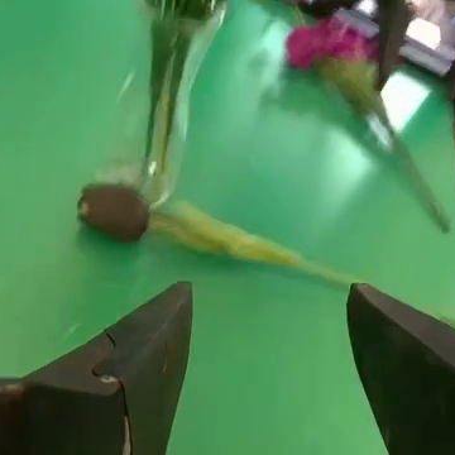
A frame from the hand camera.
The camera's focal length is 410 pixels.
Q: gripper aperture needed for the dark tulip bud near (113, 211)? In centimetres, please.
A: ~4.6cm
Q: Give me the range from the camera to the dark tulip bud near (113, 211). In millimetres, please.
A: ~262mm
